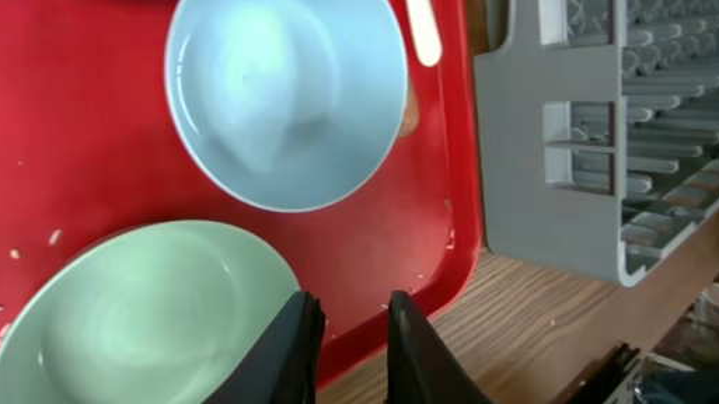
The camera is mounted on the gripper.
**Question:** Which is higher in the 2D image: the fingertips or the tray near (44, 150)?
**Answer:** the tray near (44, 150)

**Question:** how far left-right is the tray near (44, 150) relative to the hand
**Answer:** 0.126 metres left

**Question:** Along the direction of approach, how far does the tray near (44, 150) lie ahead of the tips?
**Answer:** 0.094 metres

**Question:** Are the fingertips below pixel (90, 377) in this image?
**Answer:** no

